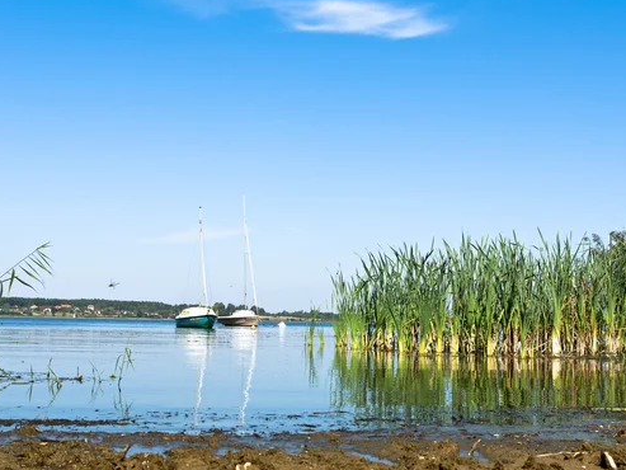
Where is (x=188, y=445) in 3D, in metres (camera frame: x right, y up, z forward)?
(-1.27, -2.15, 8.44)

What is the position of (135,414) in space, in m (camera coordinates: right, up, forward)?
(-2.39, -2.42, 11.11)

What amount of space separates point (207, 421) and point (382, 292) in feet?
48.0

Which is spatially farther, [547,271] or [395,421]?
[547,271]

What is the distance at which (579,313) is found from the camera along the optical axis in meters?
22.7

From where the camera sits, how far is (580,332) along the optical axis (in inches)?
897

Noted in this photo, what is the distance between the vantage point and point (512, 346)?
2294 centimetres

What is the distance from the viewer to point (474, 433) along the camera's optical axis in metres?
9.54

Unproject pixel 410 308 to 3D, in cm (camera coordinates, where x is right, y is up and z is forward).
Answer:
(289, -216, 2419)

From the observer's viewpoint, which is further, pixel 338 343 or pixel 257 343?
pixel 257 343

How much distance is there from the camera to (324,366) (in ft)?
68.5

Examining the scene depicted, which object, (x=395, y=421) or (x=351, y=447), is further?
(x=395, y=421)

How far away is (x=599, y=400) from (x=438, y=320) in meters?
10.2

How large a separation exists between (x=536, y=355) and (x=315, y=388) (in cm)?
965

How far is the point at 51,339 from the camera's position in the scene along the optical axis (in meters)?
37.3

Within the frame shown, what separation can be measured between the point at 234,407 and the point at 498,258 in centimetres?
1276

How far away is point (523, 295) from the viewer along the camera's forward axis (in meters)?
22.3

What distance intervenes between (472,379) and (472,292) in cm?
644

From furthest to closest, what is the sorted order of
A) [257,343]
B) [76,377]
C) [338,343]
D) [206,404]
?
[257,343] > [338,343] > [76,377] > [206,404]

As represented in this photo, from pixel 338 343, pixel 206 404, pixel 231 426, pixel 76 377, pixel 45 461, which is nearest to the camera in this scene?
pixel 45 461

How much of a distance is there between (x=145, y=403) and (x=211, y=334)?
4027 cm

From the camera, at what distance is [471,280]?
23062 mm

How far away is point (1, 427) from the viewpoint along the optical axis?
9574mm
